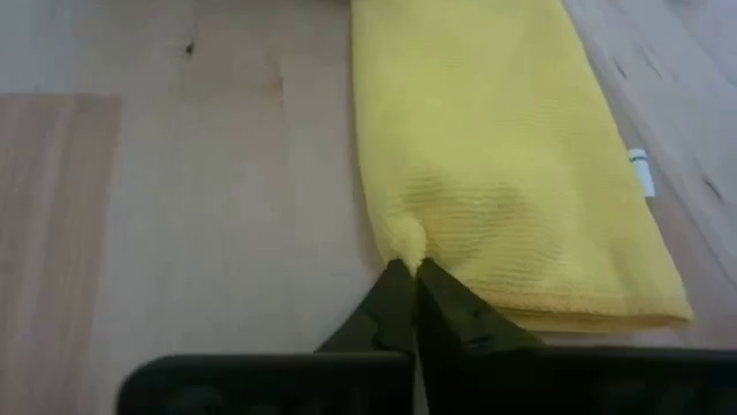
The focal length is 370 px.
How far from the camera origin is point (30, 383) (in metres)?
0.075

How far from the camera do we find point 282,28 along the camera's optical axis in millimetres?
137

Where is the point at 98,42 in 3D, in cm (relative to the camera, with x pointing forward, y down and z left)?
(11.6, -5.2, 8.5)

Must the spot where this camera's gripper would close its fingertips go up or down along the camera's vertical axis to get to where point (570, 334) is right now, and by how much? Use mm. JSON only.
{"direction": "down", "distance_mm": 20}

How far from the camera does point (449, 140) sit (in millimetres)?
120

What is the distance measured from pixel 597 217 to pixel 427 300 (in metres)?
0.075

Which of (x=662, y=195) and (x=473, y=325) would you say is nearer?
(x=473, y=325)

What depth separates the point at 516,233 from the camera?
109 millimetres

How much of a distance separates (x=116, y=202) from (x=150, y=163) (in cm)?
1.4

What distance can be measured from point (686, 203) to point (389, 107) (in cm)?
12.5

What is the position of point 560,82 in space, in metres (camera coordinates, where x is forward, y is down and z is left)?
(0.145, -0.050, -0.075)

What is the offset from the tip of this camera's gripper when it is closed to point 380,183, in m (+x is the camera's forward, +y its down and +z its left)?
(0.002, -0.026, 0.007)

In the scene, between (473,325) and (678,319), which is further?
(678,319)

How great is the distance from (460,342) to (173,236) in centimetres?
7.4

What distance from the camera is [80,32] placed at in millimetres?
116

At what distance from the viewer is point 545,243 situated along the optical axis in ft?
0.357

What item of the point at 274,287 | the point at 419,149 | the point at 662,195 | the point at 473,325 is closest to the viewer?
the point at 473,325

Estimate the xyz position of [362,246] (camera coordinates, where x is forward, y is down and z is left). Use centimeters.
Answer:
(10.6, 1.0, 0.2)

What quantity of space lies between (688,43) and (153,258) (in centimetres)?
27.8

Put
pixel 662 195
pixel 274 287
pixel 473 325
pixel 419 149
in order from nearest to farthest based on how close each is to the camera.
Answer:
1. pixel 473 325
2. pixel 274 287
3. pixel 419 149
4. pixel 662 195

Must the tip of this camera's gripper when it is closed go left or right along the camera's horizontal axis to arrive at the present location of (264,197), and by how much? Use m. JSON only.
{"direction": "left", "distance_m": 0.040}

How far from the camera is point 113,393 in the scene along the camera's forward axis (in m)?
0.077

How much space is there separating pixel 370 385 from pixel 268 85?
110mm

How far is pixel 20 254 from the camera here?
84 mm

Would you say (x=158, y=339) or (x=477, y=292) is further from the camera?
(x=477, y=292)

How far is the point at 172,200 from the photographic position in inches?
3.86

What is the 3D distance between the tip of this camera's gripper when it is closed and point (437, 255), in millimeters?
11
